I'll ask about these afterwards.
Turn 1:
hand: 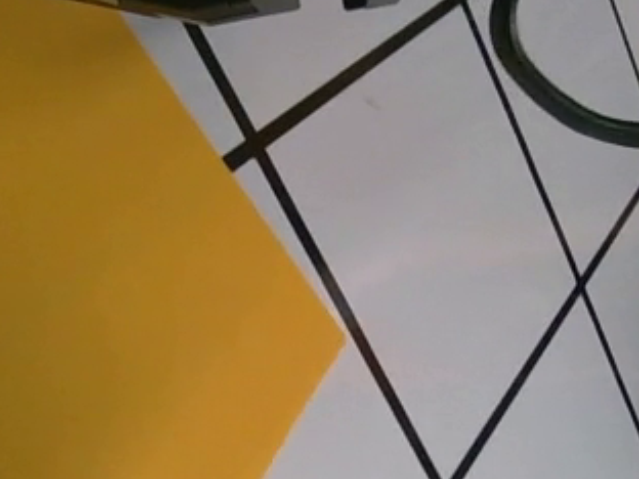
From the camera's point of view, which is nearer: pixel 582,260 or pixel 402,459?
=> pixel 402,459
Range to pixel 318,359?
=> 0.177 meters
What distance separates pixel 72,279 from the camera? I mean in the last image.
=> 0.138 meters
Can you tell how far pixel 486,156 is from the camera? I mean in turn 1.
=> 0.238 meters
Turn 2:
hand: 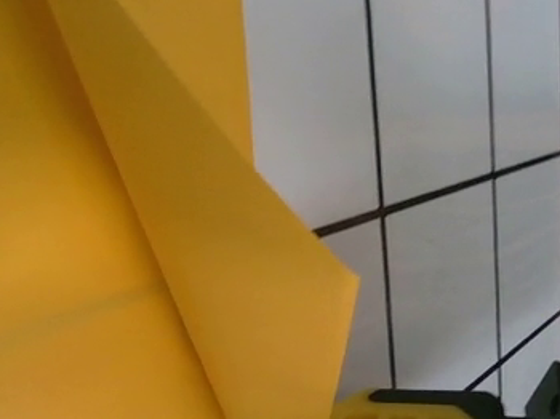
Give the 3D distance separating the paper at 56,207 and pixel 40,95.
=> 0.025 meters
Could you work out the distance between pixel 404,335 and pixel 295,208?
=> 0.088 meters
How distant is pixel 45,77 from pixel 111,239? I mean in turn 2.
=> 0.041 meters
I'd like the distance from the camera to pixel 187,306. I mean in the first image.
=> 0.155 meters
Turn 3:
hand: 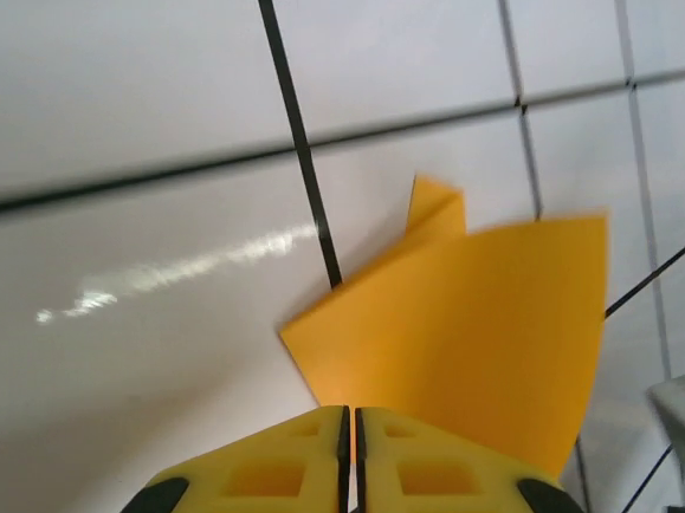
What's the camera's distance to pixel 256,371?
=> 0.111 meters
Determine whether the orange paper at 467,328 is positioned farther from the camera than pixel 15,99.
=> yes
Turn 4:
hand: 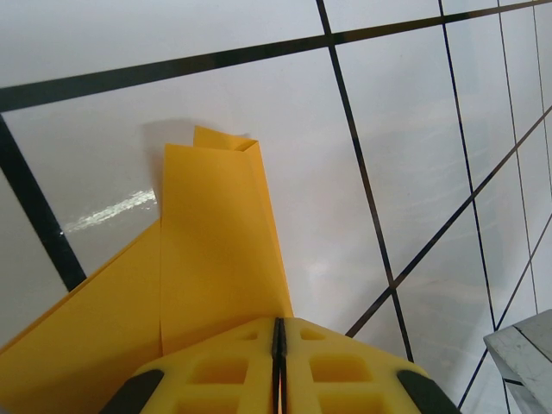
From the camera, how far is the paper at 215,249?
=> 0.083 meters
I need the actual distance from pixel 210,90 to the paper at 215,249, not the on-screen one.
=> 0.040 meters
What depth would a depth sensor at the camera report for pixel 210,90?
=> 0.087 meters
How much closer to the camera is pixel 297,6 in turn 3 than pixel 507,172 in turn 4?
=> 0.130 meters
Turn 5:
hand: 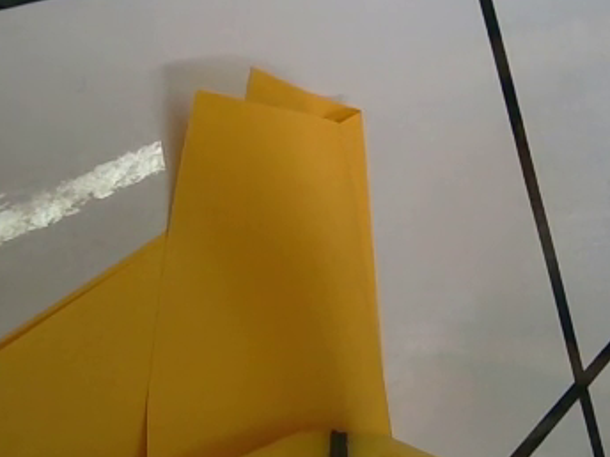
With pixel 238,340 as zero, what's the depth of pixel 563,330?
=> 0.054 meters
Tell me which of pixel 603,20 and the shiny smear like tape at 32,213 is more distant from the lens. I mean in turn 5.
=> pixel 603,20
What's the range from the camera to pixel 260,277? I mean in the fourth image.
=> 0.091 meters
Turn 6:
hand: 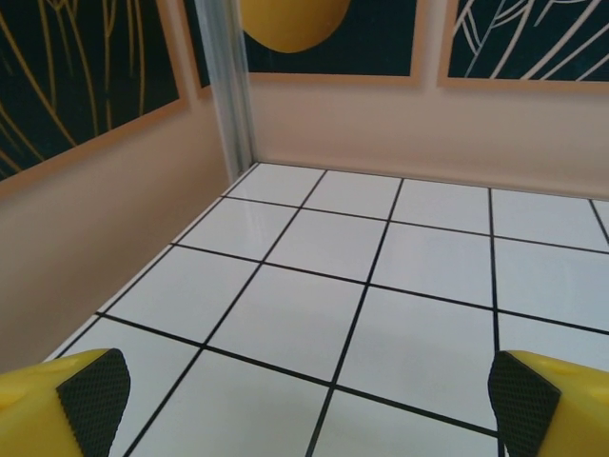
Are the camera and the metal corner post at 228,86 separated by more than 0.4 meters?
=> yes
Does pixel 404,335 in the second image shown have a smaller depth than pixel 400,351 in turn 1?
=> no
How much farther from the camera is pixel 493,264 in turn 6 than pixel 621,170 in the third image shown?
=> 0.106 meters
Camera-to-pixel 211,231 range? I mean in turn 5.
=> 0.085 meters
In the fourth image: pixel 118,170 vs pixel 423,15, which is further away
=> pixel 423,15
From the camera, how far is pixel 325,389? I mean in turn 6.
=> 0.242 meters
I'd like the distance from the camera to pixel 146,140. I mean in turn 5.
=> 0.083 meters
